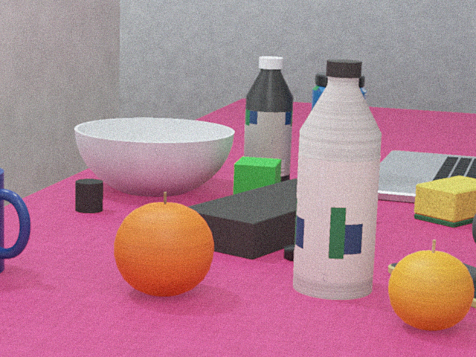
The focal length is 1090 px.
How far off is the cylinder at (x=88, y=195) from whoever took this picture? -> 1.20 m.
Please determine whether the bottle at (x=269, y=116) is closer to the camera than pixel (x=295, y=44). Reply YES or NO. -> YES.
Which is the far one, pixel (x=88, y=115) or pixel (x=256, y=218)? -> Pixel (x=88, y=115).
